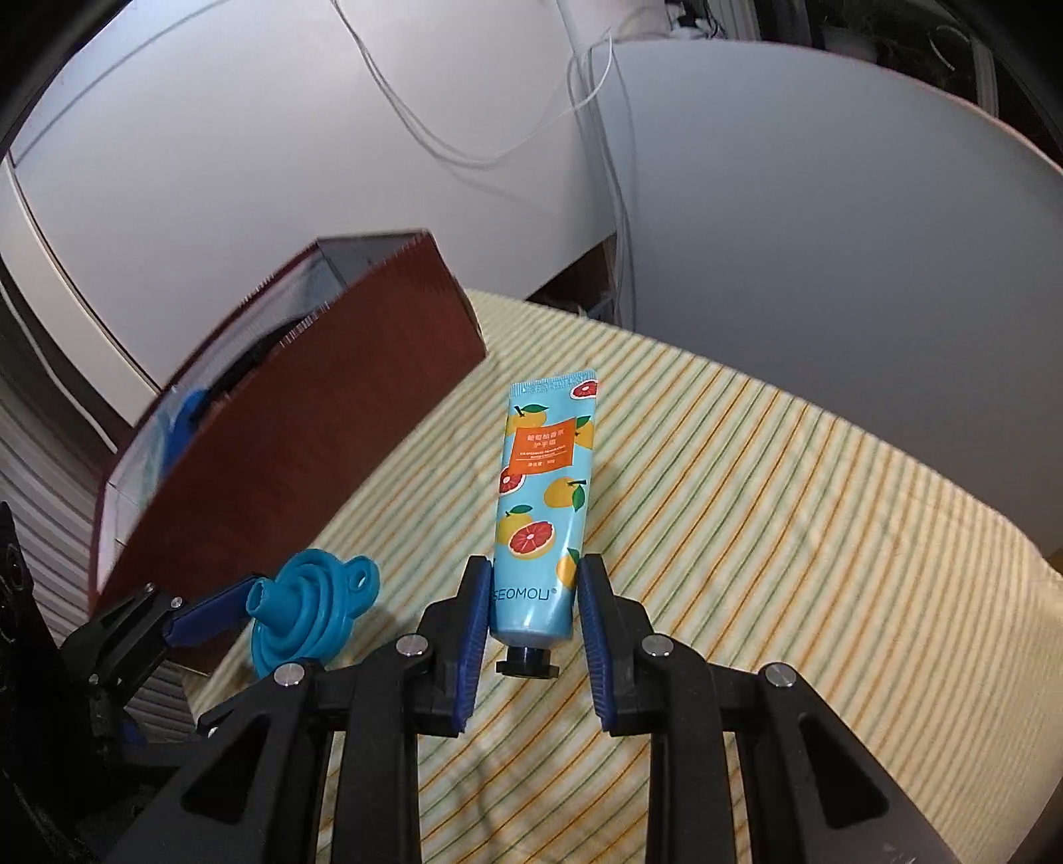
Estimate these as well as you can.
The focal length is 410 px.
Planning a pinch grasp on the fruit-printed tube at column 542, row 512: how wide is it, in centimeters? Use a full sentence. From the image, the width of the fruit-printed tube at column 542, row 512 is estimated at 2.4 centimeters.
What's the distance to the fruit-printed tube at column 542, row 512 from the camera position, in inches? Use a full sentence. The fruit-printed tube at column 542, row 512 appears at a camera distance of 4.2 inches.
